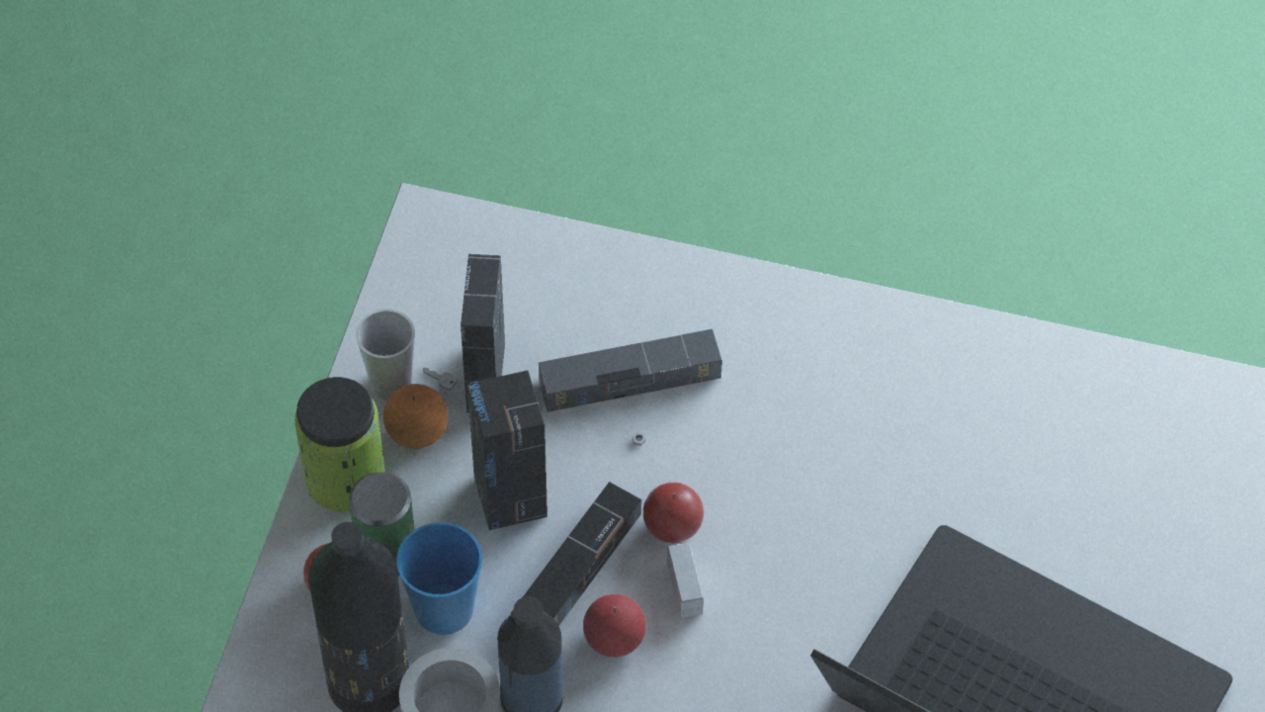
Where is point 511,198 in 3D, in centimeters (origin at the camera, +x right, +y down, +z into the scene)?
(-18.7, -24.3, 430.4)

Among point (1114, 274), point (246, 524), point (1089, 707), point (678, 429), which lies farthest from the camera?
point (1114, 274)

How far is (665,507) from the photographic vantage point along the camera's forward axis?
3006 millimetres

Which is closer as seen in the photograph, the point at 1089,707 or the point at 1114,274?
the point at 1089,707

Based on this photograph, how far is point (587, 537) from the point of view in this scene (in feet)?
9.890

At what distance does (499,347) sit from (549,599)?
30.5cm

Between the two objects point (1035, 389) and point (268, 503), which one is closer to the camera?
point (1035, 389)

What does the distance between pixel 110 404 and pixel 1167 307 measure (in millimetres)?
1584

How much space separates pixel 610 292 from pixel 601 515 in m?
0.321

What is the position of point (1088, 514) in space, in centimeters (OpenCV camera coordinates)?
(50.3, 17.5, 307.6)

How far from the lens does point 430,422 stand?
10.064ft

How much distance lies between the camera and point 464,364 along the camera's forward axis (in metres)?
3.057

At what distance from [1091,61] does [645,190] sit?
2.497ft

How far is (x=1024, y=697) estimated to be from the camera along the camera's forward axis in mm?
2939

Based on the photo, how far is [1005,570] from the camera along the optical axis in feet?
9.918

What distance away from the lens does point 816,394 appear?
124.39 inches

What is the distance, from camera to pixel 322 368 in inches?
162.52
